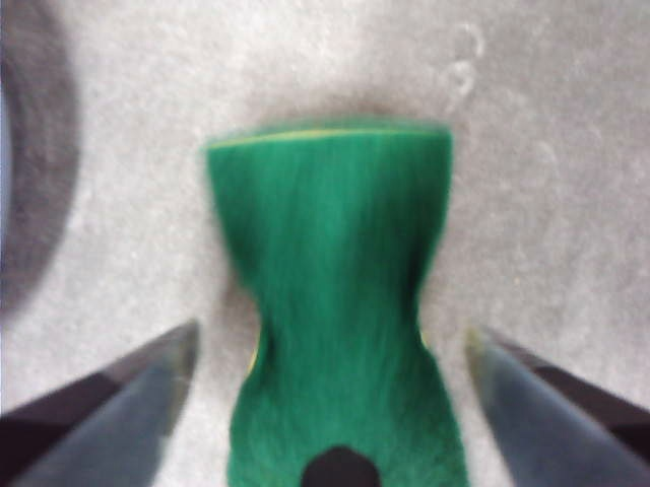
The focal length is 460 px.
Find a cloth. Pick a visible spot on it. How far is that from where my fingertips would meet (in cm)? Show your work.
Where the fingertips would meet: pixel (332, 330), depth ≈ 13.4 cm
Cloth: pixel (335, 324), depth ≈ 11.9 cm
Ahead = object depth − fingertip depth = 11.9 − 13.4 = -1.5 cm
Right of the fingertips ≈ 0.1 cm
Down from the fingertips ≈ -0.5 cm
Distance = √(ahead² + right² + down²) = √((-1.5)² + 0.1² + (-0.5)²) = 1.6 cm
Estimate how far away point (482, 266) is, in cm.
15.2
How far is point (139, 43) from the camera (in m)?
0.15
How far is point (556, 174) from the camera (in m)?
0.15
